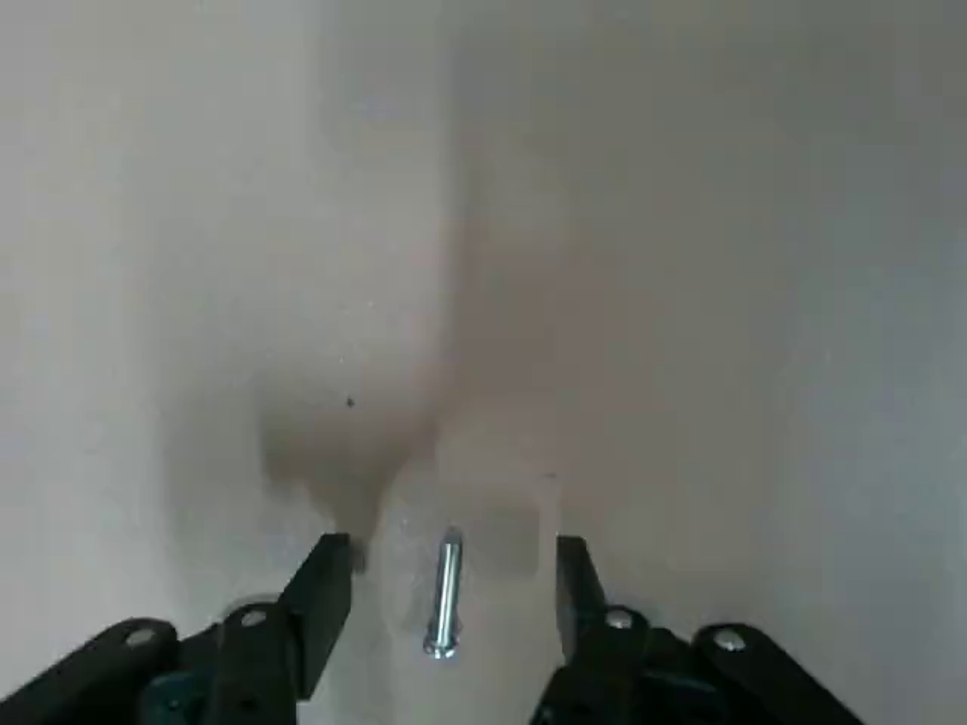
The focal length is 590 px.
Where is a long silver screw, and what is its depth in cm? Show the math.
Pixel: (443, 595)
Edges: (438, 657), (459, 532)
Apparent size = sqrt((459 - 438)^2 + (657 - 532)^2) = 127 px
Actual size ≈ 3.7 cm
Depth = focal length * actual size / apparent size = 590 * 3.7 / 127 = 17.2 cm
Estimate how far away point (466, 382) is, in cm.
15.6
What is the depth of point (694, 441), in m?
0.16
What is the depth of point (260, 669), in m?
0.08
